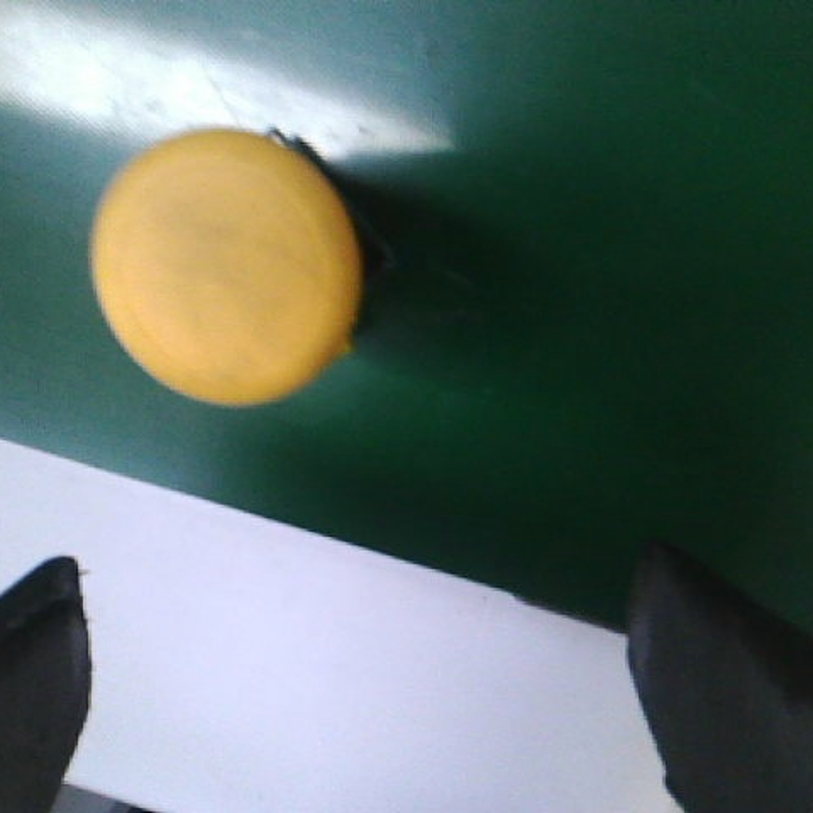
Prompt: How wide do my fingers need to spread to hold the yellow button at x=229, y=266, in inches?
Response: 1.5 in

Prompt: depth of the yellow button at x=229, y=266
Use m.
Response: 0.115 m

